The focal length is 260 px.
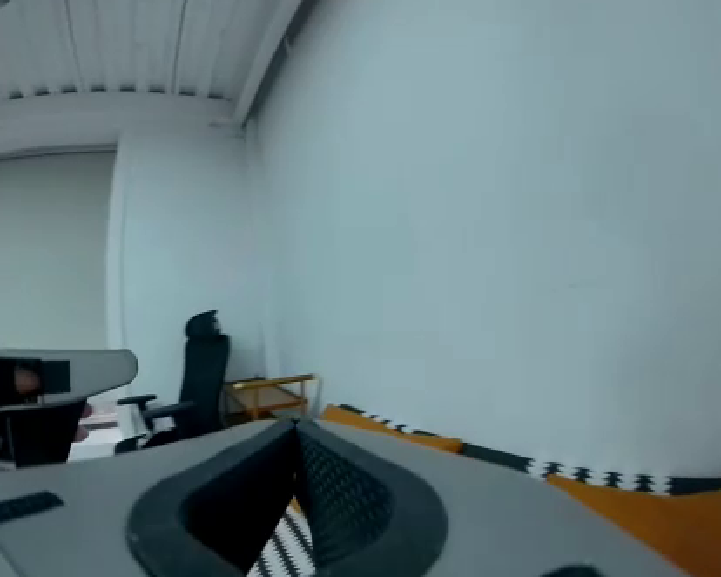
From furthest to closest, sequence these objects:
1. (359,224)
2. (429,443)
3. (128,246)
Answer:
(128,246)
(359,224)
(429,443)

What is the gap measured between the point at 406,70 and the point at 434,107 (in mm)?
193

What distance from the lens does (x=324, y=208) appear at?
3.610ft

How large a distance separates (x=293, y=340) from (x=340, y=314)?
46.1 centimetres

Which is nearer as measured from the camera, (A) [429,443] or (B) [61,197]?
(A) [429,443]

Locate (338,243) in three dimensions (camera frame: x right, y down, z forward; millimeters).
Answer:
(-84, -181, 1041)

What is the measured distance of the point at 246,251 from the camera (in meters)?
1.692

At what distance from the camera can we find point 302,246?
125.8 cm

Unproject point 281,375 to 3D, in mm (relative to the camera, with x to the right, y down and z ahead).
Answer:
(-474, 542, 1510)

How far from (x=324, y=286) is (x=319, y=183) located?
46.0 cm

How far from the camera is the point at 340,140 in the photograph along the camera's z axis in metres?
0.995

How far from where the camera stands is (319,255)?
1.142m

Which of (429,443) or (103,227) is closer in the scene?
(429,443)

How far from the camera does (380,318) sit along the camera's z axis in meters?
0.884

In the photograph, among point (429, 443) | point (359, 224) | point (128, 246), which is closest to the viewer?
point (429, 443)

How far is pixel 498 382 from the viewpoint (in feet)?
1.922

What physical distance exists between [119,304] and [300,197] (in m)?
1.240

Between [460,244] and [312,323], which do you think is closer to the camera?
[460,244]

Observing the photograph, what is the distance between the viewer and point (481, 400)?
618 mm

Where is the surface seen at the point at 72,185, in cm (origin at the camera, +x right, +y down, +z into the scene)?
(-193.6, -76.3, 106.6)

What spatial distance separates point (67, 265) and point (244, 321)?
1.288 m

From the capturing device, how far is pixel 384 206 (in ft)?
2.787

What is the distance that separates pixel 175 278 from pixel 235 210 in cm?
65.4
